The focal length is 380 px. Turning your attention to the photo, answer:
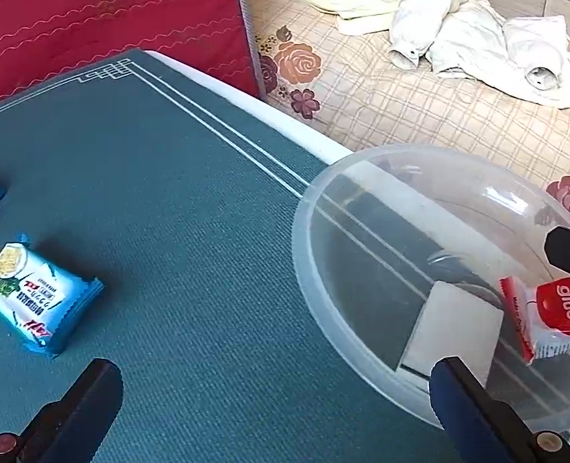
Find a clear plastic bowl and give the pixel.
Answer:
(400, 200)

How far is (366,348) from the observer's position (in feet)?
0.503

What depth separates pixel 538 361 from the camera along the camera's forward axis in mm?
187

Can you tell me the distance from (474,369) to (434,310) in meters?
0.037

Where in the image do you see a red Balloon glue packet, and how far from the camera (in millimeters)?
(565,318), 173 millimeters

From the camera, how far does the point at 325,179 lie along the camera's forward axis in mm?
245

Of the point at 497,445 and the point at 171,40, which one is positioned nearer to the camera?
the point at 497,445

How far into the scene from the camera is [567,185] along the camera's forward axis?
0.733 m

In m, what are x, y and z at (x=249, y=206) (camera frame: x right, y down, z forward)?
(-0.025, -0.018, 0.274)

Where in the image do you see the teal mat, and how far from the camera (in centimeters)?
(183, 219), 26.1 centimeters

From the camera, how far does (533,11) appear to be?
2.360m

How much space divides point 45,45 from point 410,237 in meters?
0.640

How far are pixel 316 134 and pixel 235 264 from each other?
176 millimetres

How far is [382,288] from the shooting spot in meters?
0.224

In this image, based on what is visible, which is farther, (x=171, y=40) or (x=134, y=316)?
(x=171, y=40)

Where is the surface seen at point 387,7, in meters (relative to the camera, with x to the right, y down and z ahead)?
(0.286, -0.631, 0.921)

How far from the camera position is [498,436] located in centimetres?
6.8

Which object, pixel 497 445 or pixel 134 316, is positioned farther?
pixel 134 316

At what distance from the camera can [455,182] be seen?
287 millimetres

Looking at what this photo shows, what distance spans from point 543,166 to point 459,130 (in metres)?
0.228

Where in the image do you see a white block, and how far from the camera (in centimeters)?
(456,337), 16.6 centimeters
